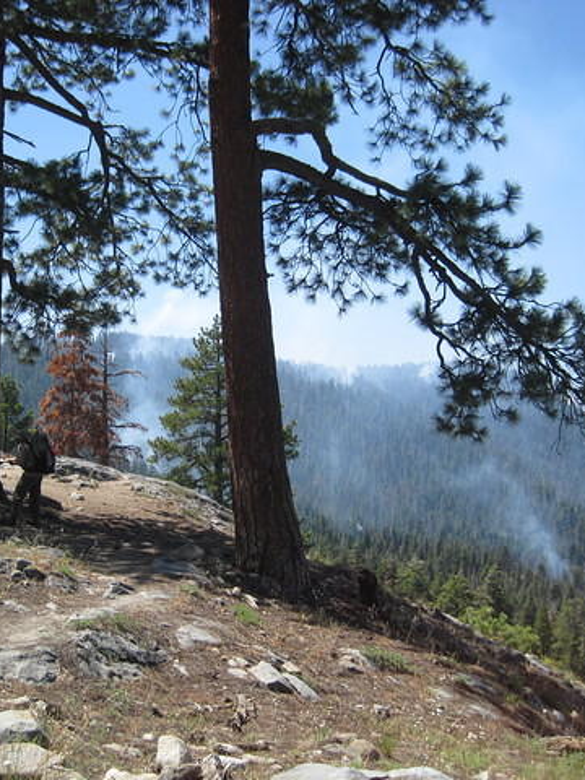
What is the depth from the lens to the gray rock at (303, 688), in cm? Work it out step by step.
Edges: (282, 674), (316, 700)
Real span across the line of sight ~ 30.0 cm
Span in the image = sqrt((316 - 282)**2 + (700 - 674)**2) = 43 px
Focal length ~ 680 px
Distance = focal length * real span / span in the image = 680 * 30.0 / 43 = 474.4 cm
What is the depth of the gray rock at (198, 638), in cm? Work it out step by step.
Edges: (175, 637), (221, 637)
Real span across the line of sight ~ 36.0 cm
Span in the image = 221 - 175 = 46 px
Distance = focal length * real span / span in the image = 680 * 36.0 / 46 = 532.2 cm
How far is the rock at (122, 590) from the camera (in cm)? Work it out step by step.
Edges: (105, 592), (135, 589)
Real span across the line of sight ~ 28.3 cm
Span in the image = sqrt((135 - 105)**2 + (592 - 589)**2) = 30 px
Distance = focal length * real span / span in the image = 680 * 28.3 / 30 = 641.5 cm
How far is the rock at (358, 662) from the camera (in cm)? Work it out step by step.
Edges: (336, 663), (375, 668)
Real span across the line of sight ~ 33.2 cm
Span in the image = sqrt((375 - 336)**2 + (668 - 663)**2) = 39 px
Distance = focal length * real span / span in the image = 680 * 33.2 / 39 = 578.9 cm
